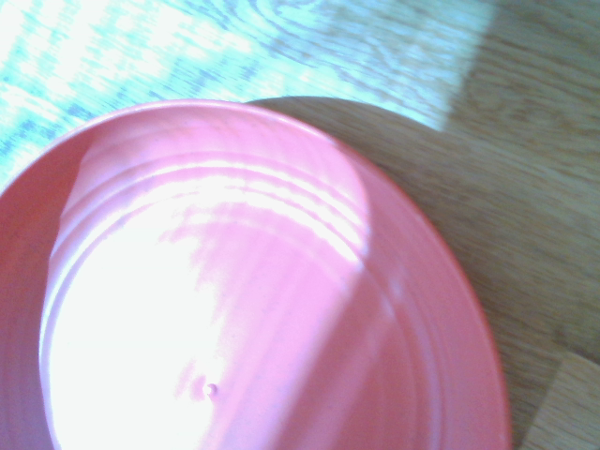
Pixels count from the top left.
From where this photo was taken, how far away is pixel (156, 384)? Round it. Approximately 9in.
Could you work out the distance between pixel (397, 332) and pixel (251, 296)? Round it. Approximately 2in.
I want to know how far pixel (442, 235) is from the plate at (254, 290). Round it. Approximately 3in.
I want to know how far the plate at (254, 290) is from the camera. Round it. Approximately 8in.
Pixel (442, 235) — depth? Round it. Approximately 8in.
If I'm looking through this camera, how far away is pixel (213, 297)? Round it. Approximately 8in.
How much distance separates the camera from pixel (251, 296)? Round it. Approximately 8in.
